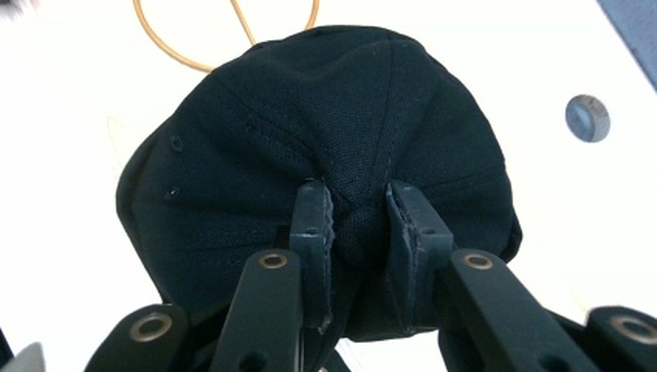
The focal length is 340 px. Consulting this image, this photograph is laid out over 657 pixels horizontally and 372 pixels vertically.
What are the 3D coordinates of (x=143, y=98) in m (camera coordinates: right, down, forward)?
(-0.149, -0.072, 0.272)

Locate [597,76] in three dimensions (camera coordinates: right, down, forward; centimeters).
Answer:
(27.2, -11.1, 33.6)

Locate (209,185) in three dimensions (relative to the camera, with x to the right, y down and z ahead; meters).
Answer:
(-0.045, -0.001, 0.129)

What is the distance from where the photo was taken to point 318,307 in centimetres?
7.9

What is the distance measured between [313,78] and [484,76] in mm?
258

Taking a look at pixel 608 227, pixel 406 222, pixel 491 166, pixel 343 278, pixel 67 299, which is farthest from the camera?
pixel 608 227

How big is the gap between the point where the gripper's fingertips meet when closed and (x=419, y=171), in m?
0.031

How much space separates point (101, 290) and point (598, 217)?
0.429 m

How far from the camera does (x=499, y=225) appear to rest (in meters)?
0.143

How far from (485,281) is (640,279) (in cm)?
36.3

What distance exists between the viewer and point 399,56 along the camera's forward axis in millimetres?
129

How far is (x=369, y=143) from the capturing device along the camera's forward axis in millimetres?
111

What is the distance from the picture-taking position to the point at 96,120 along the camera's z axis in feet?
0.868

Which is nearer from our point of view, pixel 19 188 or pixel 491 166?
pixel 491 166

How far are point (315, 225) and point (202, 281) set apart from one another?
0.071 meters

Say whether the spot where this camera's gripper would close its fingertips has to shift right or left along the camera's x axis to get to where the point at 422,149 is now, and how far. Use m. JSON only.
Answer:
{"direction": "right", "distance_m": 0.027}

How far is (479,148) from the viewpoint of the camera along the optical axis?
0.456ft

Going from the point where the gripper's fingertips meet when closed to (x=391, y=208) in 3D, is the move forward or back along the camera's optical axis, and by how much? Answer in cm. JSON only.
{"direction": "back", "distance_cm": 1.8}

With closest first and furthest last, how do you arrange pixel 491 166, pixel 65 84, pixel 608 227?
1. pixel 491 166
2. pixel 65 84
3. pixel 608 227

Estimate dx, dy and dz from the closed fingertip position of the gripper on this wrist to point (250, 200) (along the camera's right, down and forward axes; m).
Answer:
(-0.038, -0.003, 0.013)

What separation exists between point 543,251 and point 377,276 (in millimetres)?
259

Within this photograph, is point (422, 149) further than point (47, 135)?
No

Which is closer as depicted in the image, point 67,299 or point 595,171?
point 67,299

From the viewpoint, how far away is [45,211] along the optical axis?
249 millimetres

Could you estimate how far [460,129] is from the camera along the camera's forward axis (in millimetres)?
139

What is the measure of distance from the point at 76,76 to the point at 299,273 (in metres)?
0.299

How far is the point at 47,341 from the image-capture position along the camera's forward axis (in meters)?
0.236
